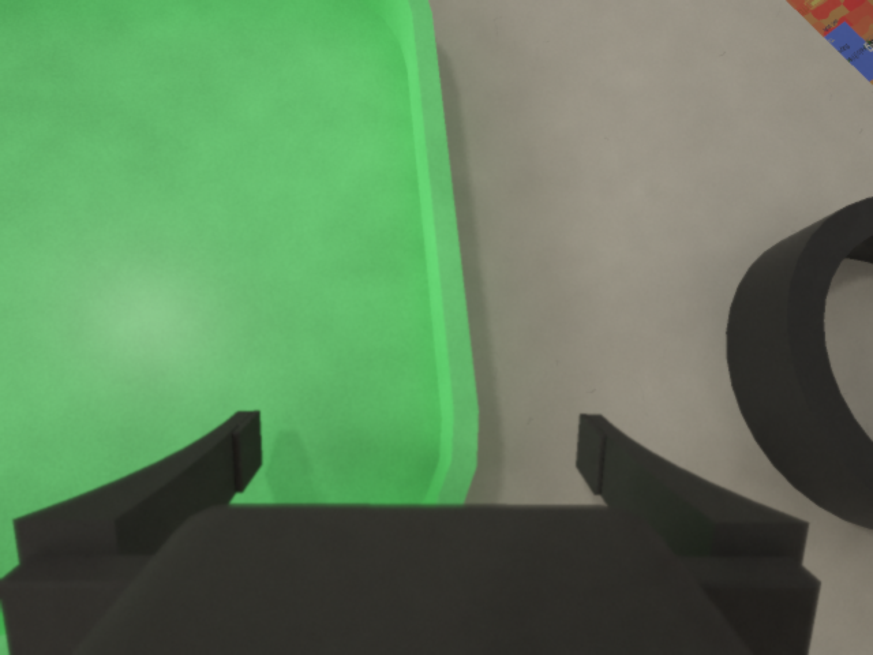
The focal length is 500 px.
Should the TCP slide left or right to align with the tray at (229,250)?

left

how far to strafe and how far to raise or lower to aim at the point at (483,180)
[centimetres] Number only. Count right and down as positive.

(2.0, -6.5)

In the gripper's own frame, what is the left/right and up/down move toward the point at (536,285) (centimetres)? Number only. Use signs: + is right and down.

(3.5, -3.3)

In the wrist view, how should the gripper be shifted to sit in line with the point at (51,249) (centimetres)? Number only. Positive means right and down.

(-9.9, -4.4)

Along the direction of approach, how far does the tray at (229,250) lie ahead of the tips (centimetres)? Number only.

3.1

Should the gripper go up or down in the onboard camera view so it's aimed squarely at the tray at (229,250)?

up

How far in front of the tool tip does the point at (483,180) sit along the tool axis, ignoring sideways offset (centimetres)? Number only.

5.2

